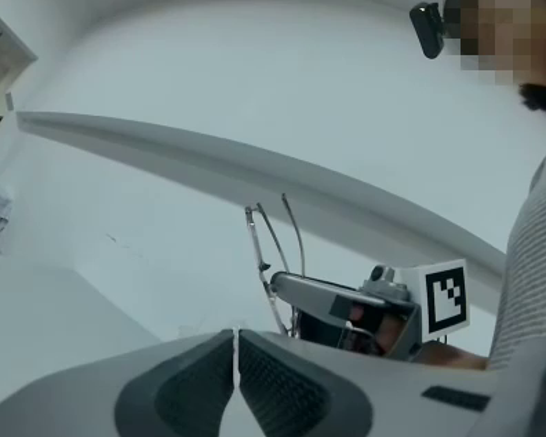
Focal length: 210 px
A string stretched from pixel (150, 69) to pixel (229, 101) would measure 611 millimetres.
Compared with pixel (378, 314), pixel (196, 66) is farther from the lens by 648 millimetres.
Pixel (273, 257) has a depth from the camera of 699 millimetres.
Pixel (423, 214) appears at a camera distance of 601 millimetres.
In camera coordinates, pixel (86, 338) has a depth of 367 millimetres.
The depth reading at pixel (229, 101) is 723 millimetres.
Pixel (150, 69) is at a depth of 859 millimetres.
